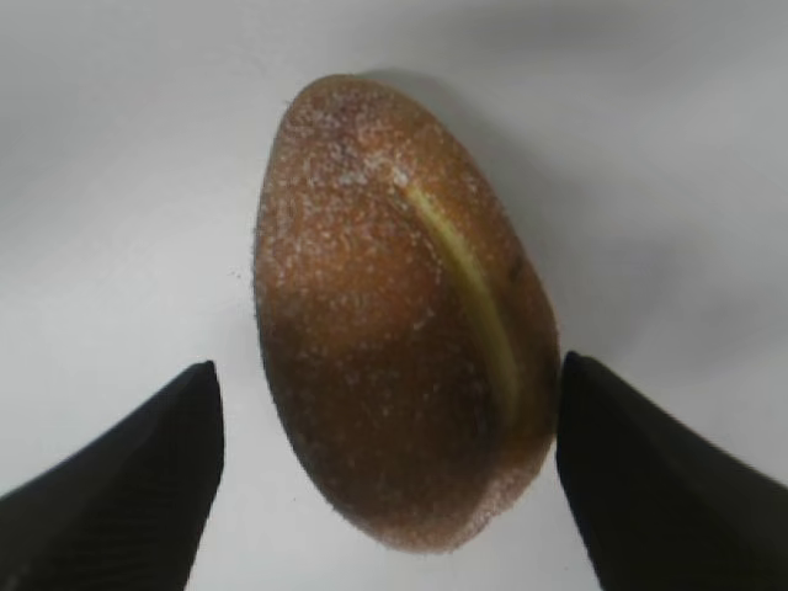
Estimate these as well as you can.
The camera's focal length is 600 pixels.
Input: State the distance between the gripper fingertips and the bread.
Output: 0.6 in
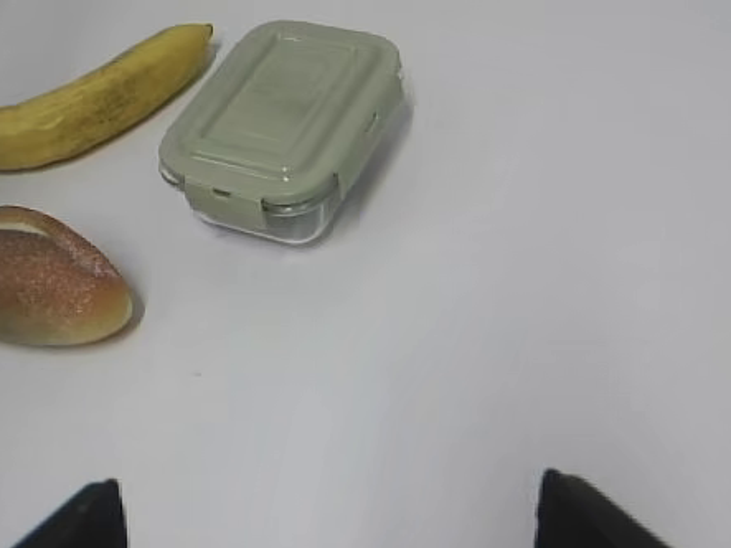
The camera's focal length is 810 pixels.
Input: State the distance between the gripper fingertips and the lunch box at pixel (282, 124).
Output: 13.6 in
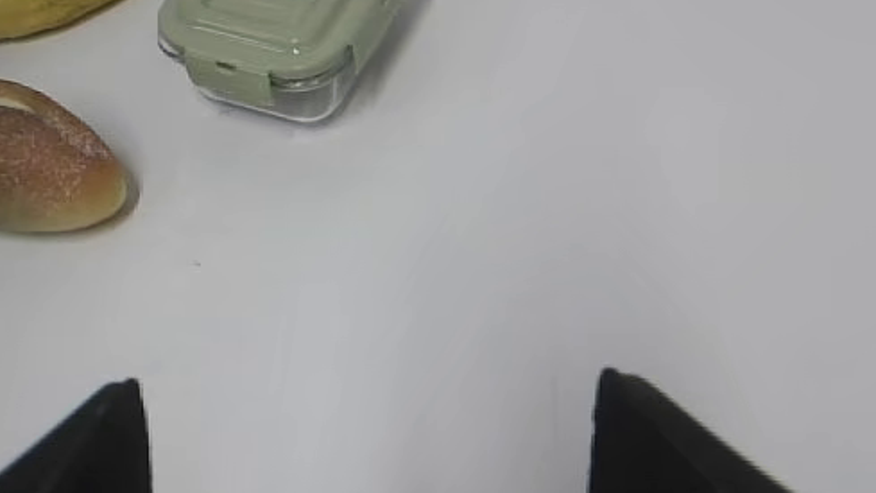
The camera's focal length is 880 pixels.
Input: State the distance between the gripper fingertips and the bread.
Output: 12.5 in
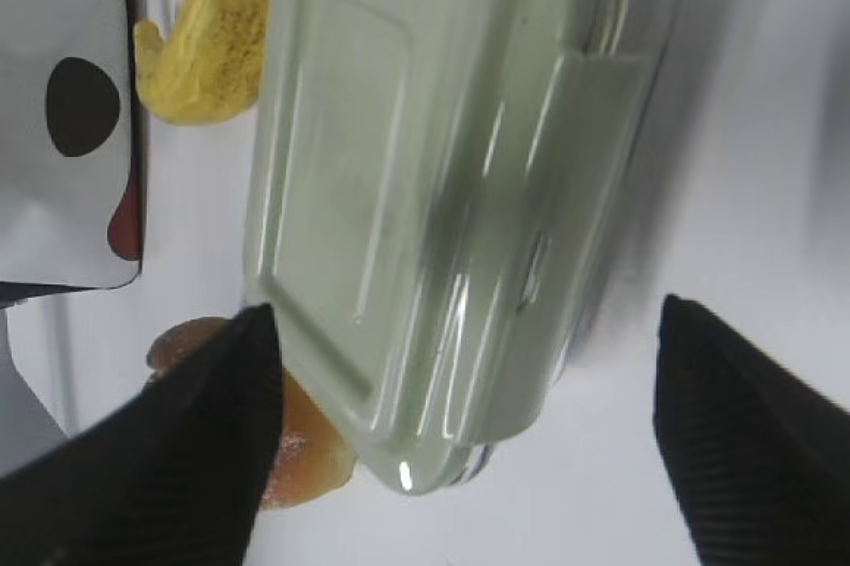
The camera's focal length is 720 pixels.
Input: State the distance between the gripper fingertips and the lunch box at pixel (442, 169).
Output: 1.4 in
